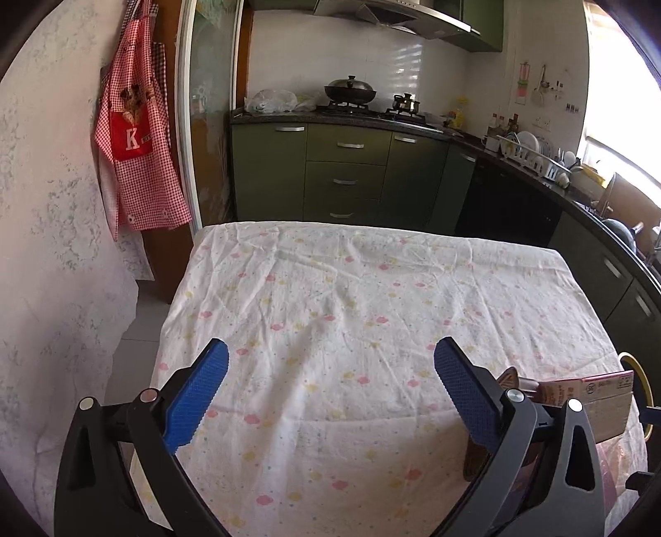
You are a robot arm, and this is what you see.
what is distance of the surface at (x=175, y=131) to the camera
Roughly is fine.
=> 57 cm.
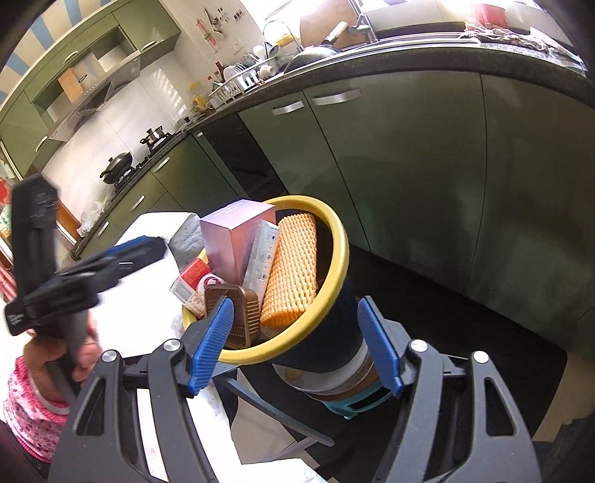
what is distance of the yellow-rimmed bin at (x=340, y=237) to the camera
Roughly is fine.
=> 23 cm.
